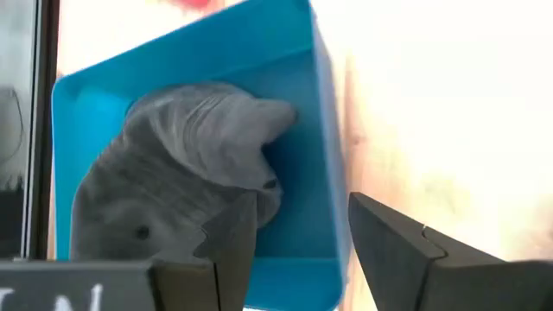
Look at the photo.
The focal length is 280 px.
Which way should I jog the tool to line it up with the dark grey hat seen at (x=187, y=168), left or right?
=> Left
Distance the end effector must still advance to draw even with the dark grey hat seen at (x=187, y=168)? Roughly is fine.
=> 7 centimetres
